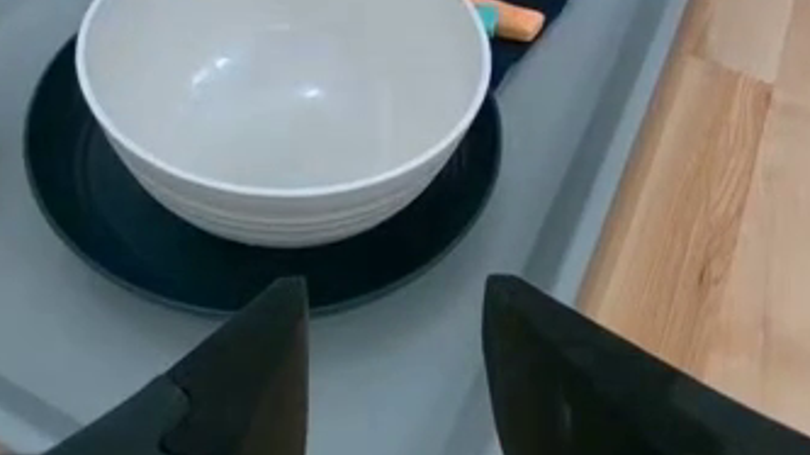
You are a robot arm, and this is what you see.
Operator: The dark teal plate at [98, 227] sits on which side of the fingers, left or right?
Robot: left
Operator: What's the range from the camera to the dark teal plate at [98, 227]?
Robot: 30 centimeters
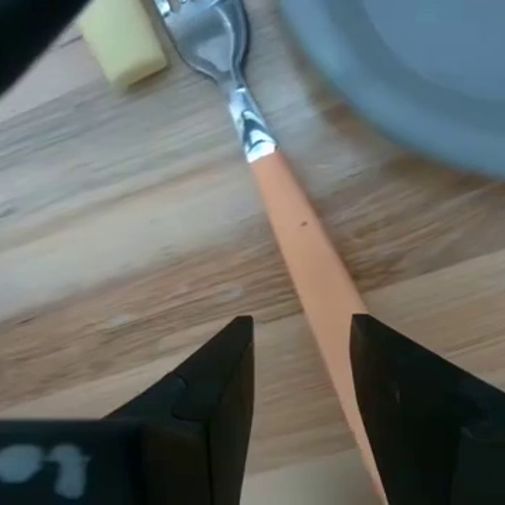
Operator: The tray at [487, 84] sits on which side of the fingers, left or right?
Robot: right
Operator: What's the range from the camera to the tray at [487, 84]?
Robot: 12 centimeters
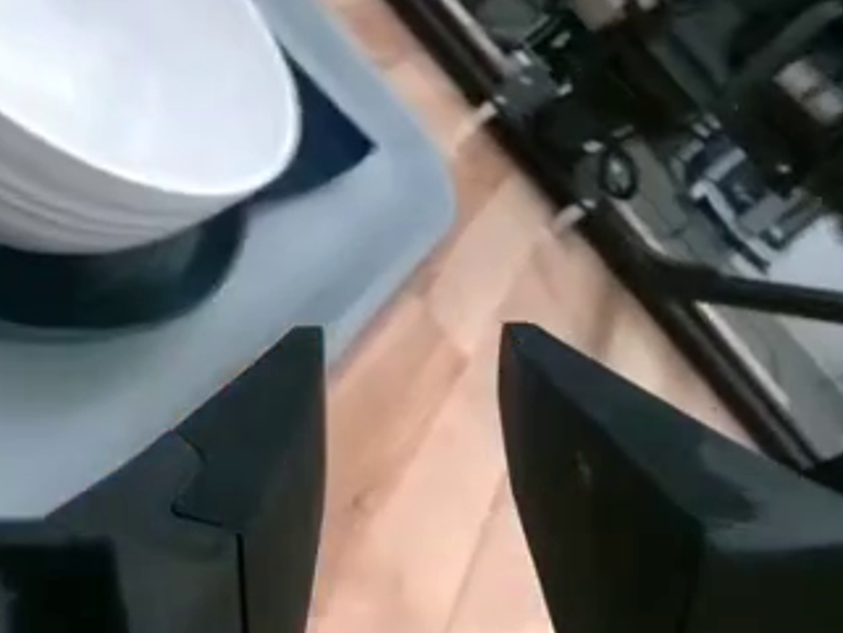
Operator: The bowl at [27, 27] sits on which side of the fingers, left or right?
Robot: left
Operator: What's the range from the camera to the bowl at [27, 27]?
Robot: 29 centimeters
